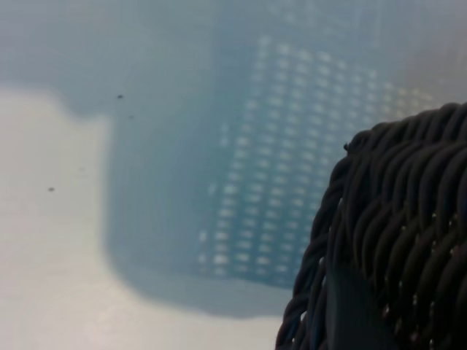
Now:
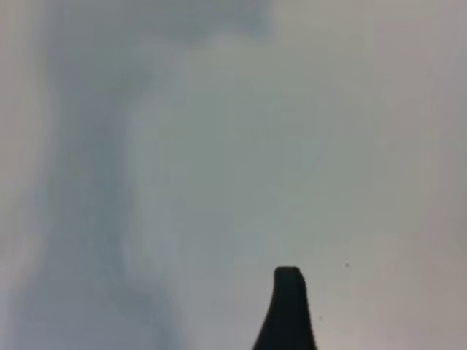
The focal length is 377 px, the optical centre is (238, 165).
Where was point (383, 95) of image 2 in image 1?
out of view
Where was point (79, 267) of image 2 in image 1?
out of view
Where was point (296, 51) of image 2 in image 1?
out of view
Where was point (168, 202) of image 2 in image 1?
out of view
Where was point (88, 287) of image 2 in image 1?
out of view
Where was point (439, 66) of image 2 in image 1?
out of view
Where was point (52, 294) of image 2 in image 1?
out of view
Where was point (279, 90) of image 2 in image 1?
out of view
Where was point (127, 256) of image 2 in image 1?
out of view
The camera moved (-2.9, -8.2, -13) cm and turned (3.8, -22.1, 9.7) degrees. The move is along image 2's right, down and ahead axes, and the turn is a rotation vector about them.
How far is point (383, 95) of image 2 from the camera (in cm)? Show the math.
In image 1: out of view, so can't triangulate
Depth ~ 34.3 cm
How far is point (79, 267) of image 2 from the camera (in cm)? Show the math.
In image 1: out of view, so can't triangulate
Depth ~ 31.8 cm
